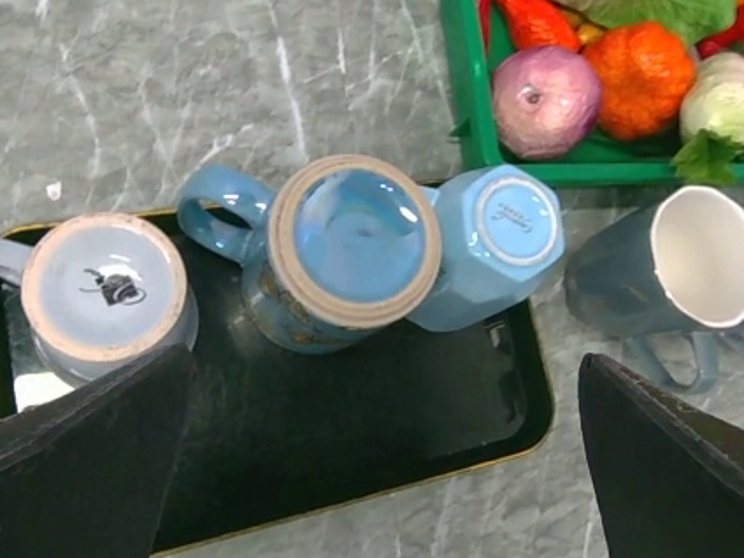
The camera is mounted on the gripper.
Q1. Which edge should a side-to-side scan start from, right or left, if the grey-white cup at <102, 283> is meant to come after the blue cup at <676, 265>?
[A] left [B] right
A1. [B] right

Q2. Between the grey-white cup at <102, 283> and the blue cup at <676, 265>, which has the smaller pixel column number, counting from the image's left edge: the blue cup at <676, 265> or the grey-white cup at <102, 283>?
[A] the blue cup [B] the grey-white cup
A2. [B] the grey-white cup

